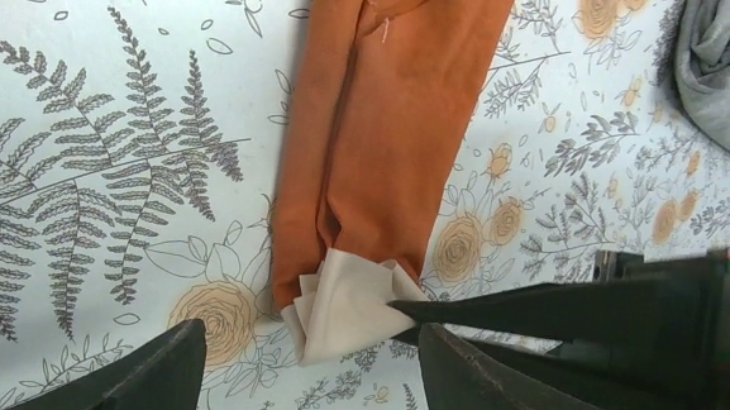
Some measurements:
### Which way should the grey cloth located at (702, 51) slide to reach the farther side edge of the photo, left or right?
Left

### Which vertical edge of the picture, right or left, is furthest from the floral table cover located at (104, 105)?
Right

